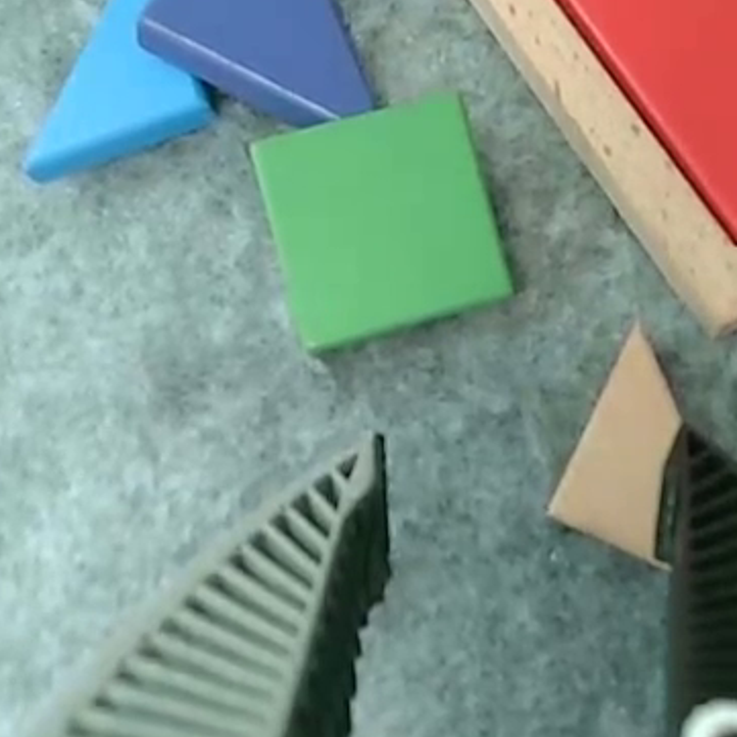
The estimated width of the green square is 1.2 inches.
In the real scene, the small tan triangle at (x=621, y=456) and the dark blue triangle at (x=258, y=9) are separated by 3.5 inches, point to point.
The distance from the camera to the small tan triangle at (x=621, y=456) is 5.1 inches.
